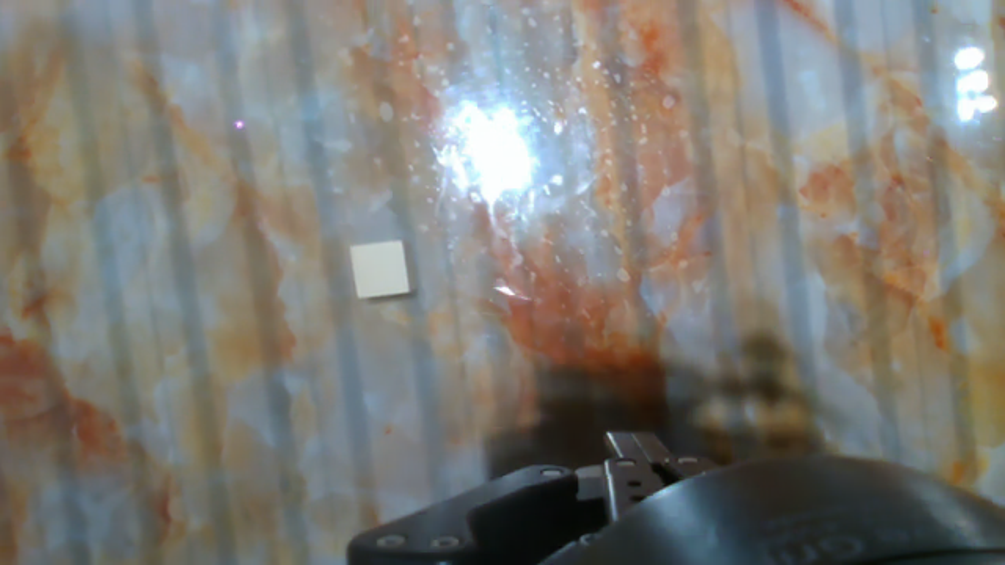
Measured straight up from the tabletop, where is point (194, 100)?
0.000 m.
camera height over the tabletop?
0.426 m.
